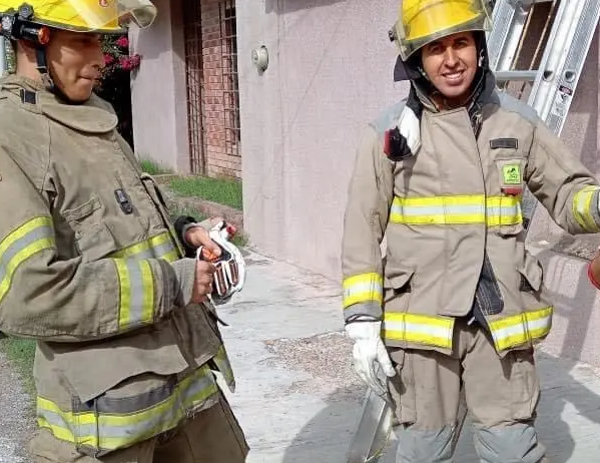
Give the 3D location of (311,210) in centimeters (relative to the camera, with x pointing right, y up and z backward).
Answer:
(10, 18, -784)

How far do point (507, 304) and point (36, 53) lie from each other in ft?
4.70

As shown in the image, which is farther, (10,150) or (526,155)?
(526,155)

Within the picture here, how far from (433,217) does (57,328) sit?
1182 mm

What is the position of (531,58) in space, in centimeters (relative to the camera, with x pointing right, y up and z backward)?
(138, 104, -529)

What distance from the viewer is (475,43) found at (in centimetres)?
261

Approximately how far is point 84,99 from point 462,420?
152cm

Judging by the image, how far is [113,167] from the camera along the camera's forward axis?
2.10 meters

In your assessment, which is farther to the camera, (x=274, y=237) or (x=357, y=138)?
(x=274, y=237)

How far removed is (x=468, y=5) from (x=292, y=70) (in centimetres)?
555

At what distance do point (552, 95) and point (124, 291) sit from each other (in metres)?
2.12

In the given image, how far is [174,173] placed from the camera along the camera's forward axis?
1318cm

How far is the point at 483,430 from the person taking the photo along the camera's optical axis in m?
2.68

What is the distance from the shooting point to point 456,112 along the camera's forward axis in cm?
262

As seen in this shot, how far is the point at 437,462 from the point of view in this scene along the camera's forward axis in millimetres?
2717

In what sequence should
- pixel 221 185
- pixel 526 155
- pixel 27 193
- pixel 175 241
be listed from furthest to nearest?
pixel 221 185, pixel 526 155, pixel 175 241, pixel 27 193

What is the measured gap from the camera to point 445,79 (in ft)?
8.46

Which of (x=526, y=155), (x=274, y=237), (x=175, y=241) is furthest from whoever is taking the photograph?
(x=274, y=237)

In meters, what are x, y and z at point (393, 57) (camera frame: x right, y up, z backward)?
(0.66, 1.22, -6.28)

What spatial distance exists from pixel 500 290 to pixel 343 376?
8.65ft

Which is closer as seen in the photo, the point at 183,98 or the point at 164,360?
the point at 164,360

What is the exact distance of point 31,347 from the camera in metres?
6.12

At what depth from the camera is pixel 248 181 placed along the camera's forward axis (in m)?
9.08
